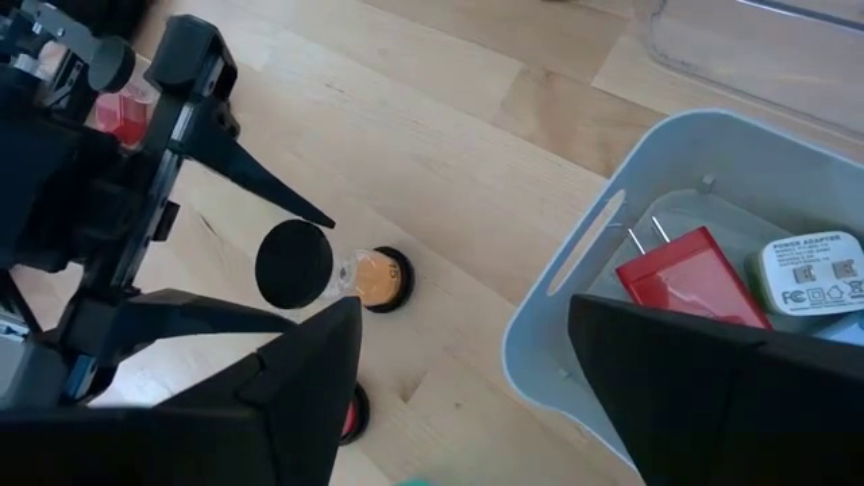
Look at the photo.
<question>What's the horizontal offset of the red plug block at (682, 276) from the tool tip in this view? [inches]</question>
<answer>4.2 inches to the right to line up with the red plug block at (682, 276).</answer>
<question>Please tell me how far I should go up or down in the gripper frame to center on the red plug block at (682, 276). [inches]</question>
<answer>The up/down move of the end effector in its own frame that lines it up with the red plug block at (682, 276) is 1.2 inches down.</answer>
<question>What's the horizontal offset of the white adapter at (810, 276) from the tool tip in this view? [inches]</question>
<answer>5.6 inches to the right to line up with the white adapter at (810, 276).</answer>
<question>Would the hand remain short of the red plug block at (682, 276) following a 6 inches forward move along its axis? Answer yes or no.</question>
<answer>no</answer>
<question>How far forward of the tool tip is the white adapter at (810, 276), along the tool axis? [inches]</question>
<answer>Estimated 2.5 inches.</answer>
